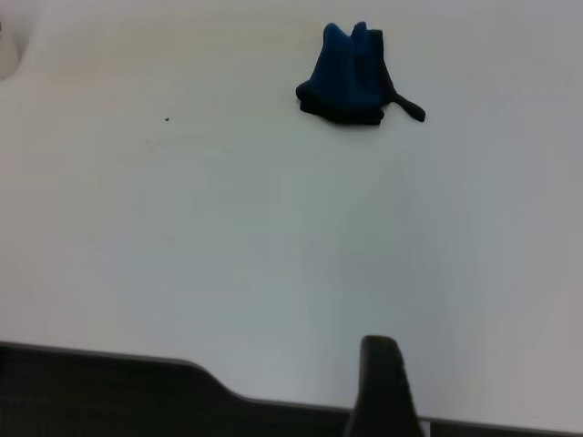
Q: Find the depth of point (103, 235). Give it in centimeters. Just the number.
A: 52.4
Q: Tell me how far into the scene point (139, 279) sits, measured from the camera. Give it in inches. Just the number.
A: 19.7
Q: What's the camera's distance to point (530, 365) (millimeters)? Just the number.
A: 455
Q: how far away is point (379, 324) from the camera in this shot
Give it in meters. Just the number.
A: 0.475
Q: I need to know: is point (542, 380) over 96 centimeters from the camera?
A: no
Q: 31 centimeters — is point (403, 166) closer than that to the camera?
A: no
